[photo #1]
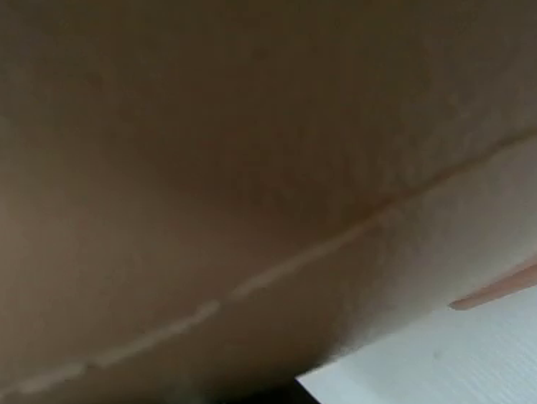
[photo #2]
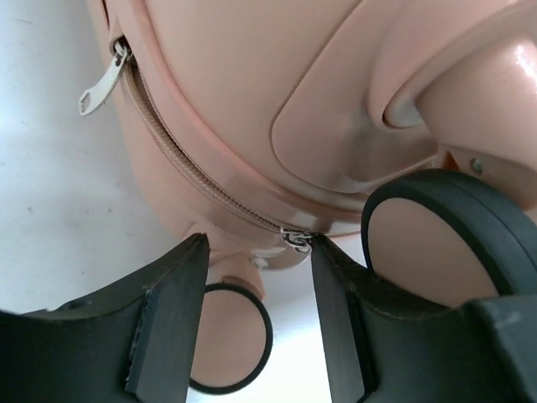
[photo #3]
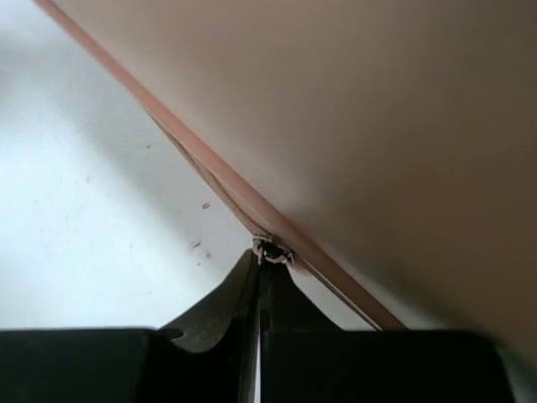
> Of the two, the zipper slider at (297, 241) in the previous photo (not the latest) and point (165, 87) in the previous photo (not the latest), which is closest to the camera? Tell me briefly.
Point (165, 87) in the previous photo (not the latest) is the nearer one.
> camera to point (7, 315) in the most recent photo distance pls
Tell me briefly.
I'd say 30.3cm.
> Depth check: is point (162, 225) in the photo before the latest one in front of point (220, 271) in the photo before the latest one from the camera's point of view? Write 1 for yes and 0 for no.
0
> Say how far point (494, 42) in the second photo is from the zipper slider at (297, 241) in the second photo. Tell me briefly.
Somewhere around 9.6cm.
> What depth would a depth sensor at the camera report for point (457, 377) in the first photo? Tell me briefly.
19.6cm from the camera.
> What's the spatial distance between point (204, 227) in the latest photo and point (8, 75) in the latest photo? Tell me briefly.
Just about 25.9cm.
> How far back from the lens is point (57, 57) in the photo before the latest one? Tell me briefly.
25.2cm, roughly.
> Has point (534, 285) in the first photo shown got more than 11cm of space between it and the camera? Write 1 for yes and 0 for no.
1
